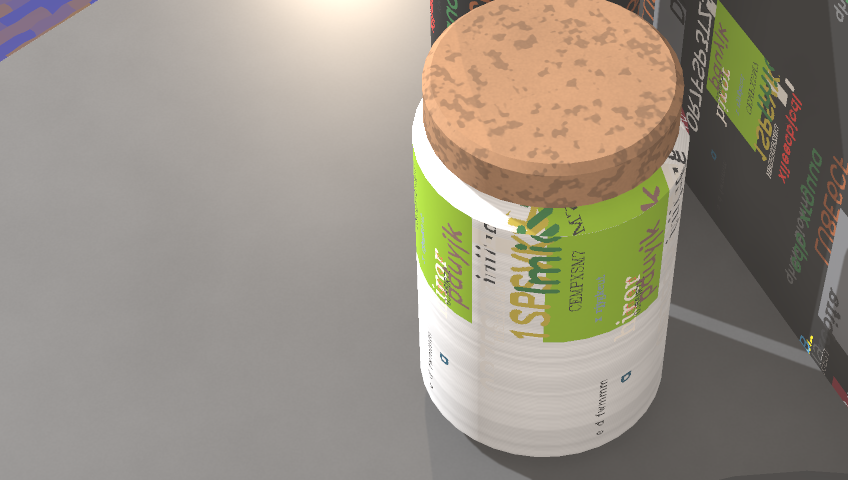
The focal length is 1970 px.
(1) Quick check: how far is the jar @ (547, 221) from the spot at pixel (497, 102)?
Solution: Around 1.2 in.
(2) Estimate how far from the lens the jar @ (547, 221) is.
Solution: Approximately 18.2 in.
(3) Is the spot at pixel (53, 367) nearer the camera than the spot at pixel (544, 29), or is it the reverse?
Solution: the spot at pixel (544, 29)
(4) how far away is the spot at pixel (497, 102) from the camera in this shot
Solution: The depth is 18.3 in.
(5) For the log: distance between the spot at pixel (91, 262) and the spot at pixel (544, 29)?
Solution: Best guess: 7.0 in.
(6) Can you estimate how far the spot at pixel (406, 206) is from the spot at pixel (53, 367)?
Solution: Roughly 4.6 in in a straight line.
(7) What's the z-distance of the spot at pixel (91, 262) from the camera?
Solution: About 23.2 in.
